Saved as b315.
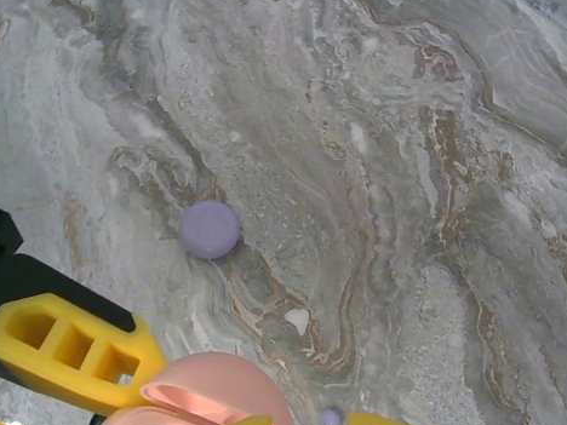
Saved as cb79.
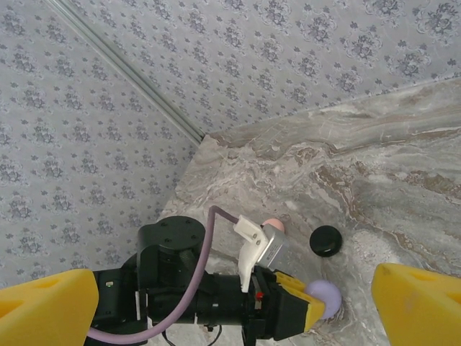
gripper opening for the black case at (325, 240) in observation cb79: 48 mm
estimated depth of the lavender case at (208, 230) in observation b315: 384 mm
